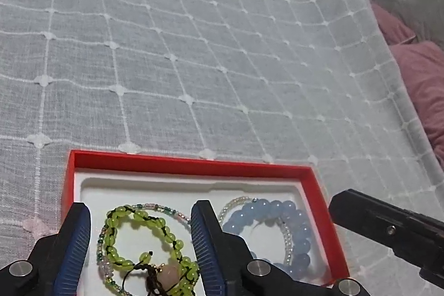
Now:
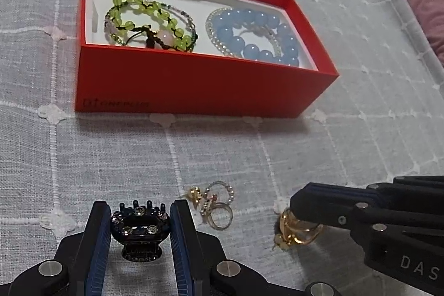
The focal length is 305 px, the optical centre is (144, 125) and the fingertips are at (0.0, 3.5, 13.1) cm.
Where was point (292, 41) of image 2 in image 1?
[305, 232]
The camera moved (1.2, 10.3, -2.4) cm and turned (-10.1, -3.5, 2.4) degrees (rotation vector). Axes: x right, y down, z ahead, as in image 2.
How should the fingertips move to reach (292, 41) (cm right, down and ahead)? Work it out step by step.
Same point in image 1: (305, 232)
Lens distortion: too large to triangulate
Estimated depth ≈ 21.5 cm
Right of the camera ≈ 11.7 cm
Down from the camera ≈ -6.6 cm
Offset = (right, down, depth) - fingertips = (11.7, -6.6, 21.5) - (0.0, 3.5, 13.1) = (11.7, -10.1, 8.4) cm
Between the fingers? no
